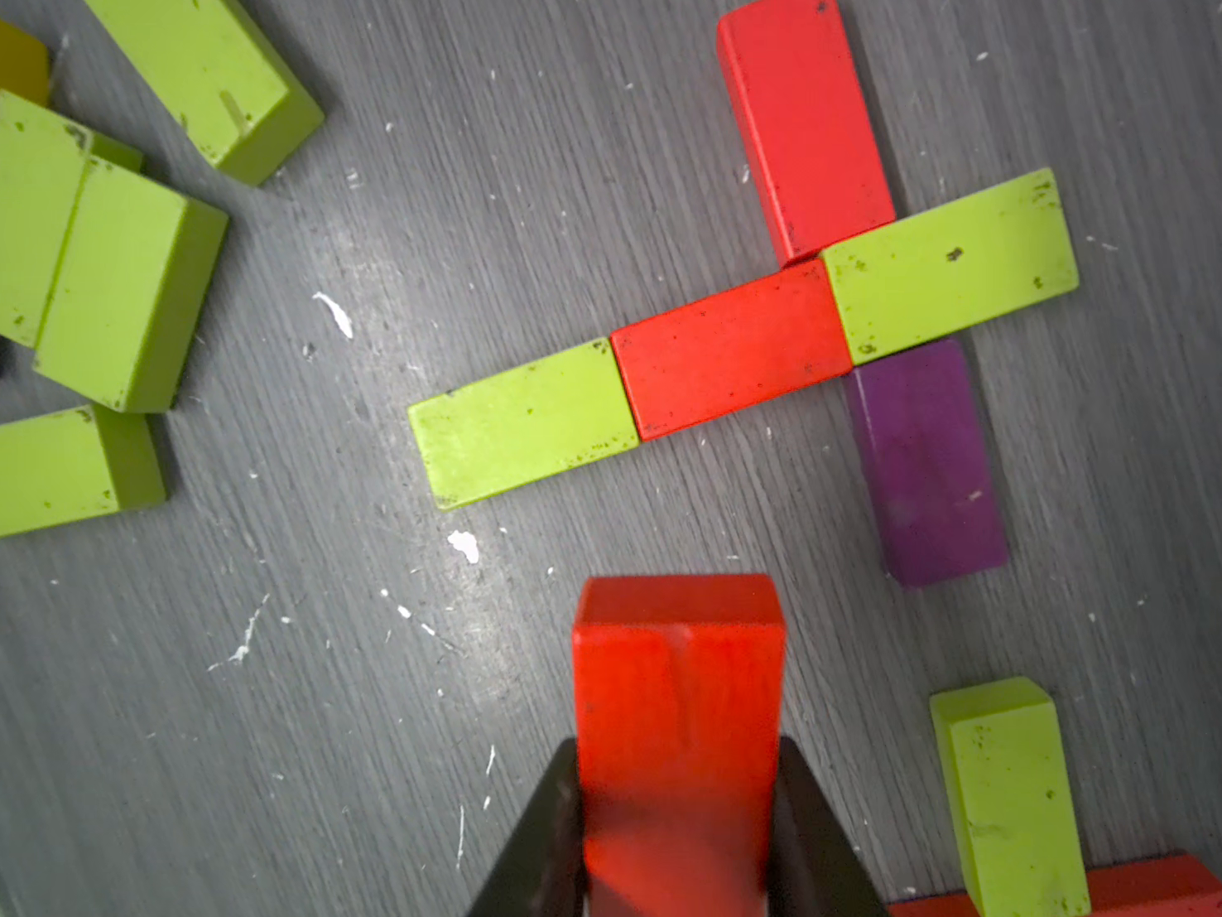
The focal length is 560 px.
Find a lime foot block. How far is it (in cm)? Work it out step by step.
Position in the image: (997, 730)
Edges: (952, 815), (1070, 792)
Size in the image = sqrt((1070 - 952)**2 + (815 - 792)**2) = 120 px
Real size ~ 3.2 cm
Distance = focal length * real size / size in the image = 560 * 3.2 / 120 = 14.9 cm
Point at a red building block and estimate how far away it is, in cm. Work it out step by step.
Position in the image: (787, 64)
Edges: (744, 137), (864, 103)
Size in the image = sqrt((864 - 744)**2 + (137 - 103)**2) = 125 px
Real size ~ 3.1 cm
Distance = focal length * real size / size in the image = 560 * 3.1 / 125 = 13.9 cm
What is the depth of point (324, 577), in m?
0.172
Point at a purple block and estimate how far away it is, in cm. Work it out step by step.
Position in the image: (914, 412)
Edges: (900, 353), (952, 578)
Size in the image = sqrt((952 - 900)**2 + (578 - 353)**2) = 231 px
Real size ~ 5.8 cm
Distance = focal length * real size / size in the image = 560 * 5.8 / 231 = 14.1 cm
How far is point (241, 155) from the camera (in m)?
0.154
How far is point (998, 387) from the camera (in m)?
0.158
